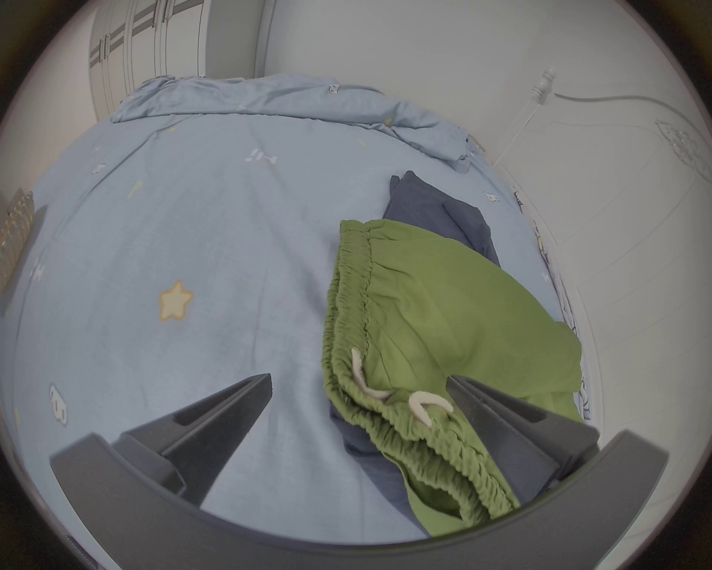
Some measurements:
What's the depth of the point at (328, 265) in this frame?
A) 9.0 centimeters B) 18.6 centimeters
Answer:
B
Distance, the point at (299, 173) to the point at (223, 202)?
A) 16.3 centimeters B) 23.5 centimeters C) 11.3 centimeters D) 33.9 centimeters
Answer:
C
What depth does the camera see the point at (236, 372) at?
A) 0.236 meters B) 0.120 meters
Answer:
B
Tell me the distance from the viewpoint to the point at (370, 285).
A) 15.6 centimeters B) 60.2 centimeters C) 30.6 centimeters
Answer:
A
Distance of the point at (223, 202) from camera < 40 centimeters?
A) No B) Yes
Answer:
B
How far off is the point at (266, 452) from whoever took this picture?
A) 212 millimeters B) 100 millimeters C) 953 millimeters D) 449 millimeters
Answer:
B
